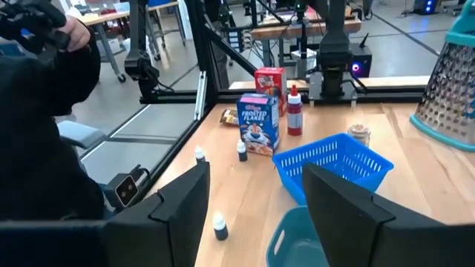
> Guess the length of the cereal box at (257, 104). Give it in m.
Estimated 0.127 metres.
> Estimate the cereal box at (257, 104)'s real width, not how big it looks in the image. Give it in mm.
Something like 77 millimetres.
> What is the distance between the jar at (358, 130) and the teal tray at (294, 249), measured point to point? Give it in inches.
Looks like 9.9 inches.
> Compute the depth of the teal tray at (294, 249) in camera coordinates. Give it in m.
Estimated at 0.320 metres.
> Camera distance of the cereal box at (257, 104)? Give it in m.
0.458 metres or so.
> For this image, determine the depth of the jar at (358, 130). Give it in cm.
The camera is 44.5 centimetres from the jar at (358, 130).
